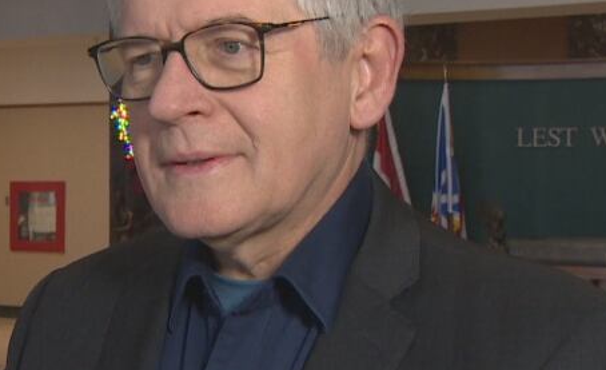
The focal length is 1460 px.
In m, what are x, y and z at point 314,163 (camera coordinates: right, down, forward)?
(0.01, -0.02, 1.54)

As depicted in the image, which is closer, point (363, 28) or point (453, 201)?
point (363, 28)

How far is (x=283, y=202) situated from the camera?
153 cm

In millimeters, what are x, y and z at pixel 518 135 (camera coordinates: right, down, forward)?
(1984, -457, 13529)

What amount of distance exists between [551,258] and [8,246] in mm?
9226

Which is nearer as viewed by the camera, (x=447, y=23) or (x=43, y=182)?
(x=447, y=23)

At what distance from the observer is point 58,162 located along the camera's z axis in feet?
60.3

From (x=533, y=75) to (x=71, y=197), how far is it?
7086 millimetres

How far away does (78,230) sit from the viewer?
1820cm

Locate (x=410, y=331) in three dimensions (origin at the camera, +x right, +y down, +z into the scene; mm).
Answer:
(112, 153, 1535)

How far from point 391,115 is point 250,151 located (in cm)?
1209

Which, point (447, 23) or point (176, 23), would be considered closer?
point (176, 23)

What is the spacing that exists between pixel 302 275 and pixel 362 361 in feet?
0.40

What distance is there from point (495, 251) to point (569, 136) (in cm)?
1176

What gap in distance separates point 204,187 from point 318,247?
18cm

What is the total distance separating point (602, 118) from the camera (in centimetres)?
1307

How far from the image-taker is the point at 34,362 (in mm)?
1770

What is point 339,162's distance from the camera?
160cm

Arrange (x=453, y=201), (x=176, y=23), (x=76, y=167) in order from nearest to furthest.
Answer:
1. (x=176, y=23)
2. (x=453, y=201)
3. (x=76, y=167)

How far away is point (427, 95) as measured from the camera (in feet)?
45.3

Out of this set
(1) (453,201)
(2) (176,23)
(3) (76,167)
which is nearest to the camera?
(2) (176,23)

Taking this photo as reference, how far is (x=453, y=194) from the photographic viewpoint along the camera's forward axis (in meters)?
12.9

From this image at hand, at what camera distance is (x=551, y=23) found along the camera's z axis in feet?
43.7
